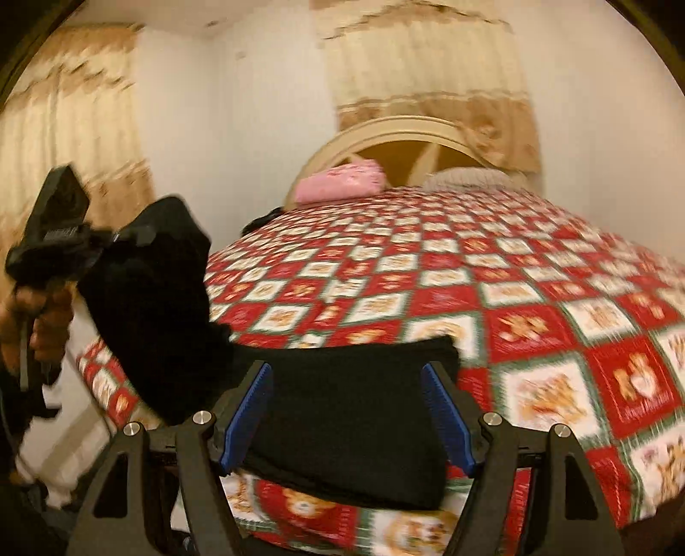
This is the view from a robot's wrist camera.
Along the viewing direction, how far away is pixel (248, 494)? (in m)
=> 0.17 metres
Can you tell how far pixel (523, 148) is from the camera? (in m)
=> 1.31 metres
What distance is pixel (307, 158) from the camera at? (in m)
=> 1.91 metres
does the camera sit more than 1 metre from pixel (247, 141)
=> Yes
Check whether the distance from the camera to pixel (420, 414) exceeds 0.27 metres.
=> No
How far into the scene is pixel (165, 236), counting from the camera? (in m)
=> 0.20 metres
